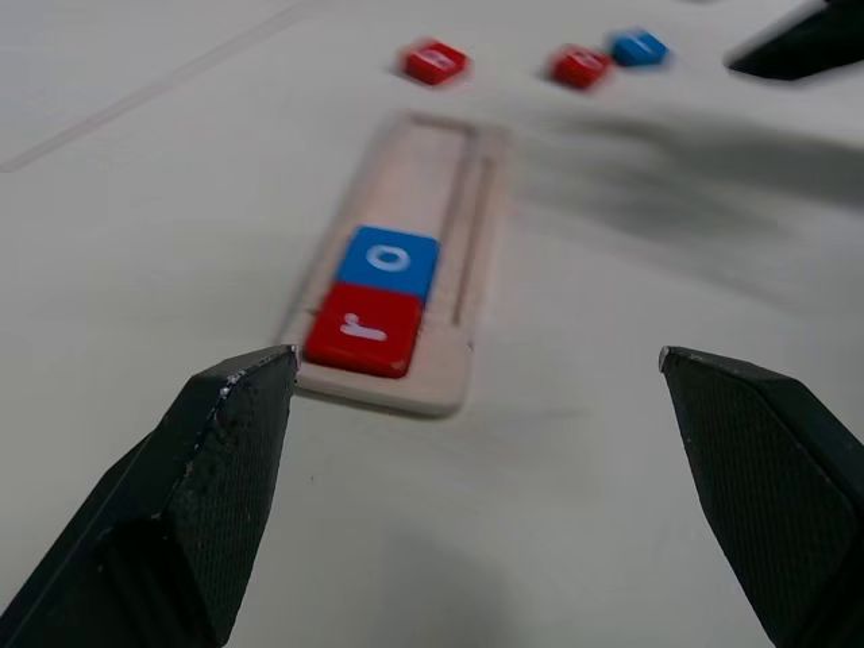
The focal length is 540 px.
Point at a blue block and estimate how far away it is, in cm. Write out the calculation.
Pixel: (388, 259)
Opposite edges: (347, 250), (433, 271)
Apparent size = √((433 − 347)² + (271 − 250)²) = 89 px
Physical size ≈ 3.2 cm
Depth = focal length × physical size / apparent size = 540 × 3.2 / 89 = 19.4 cm
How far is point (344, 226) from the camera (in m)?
0.206
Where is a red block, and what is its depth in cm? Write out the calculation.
Pixel: (434, 61)
Opposite edges: (408, 50), (456, 75)
Apparent size = √((456 − 408)² + (75 − 50)²) = 54 px
Physical size ≈ 3.0 cm
Depth = focal length × physical size / apparent size = 540 × 3.0 / 54 = 30.0 cm
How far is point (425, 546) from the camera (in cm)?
12.5
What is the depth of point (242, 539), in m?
0.074
